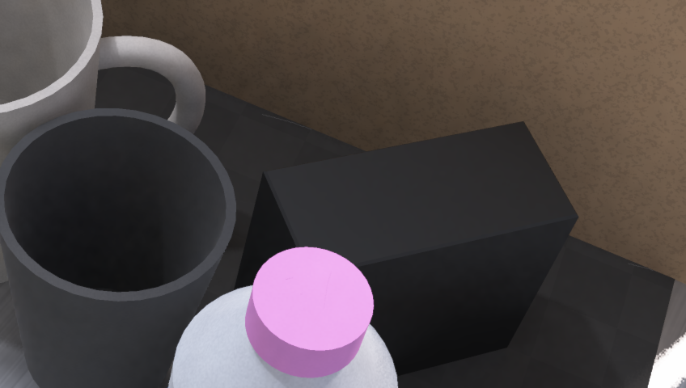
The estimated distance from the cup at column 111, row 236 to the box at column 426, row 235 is 11 centimeters.
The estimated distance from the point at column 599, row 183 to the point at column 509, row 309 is 7 centimeters.
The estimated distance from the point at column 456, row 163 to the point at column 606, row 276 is 12 centimeters.
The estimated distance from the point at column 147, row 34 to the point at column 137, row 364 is 16 centimeters.
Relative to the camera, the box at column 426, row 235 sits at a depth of 43 centimeters.
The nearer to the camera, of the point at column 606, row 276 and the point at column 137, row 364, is the point at column 137, row 364.
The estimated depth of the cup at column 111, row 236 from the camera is 47 centimeters.
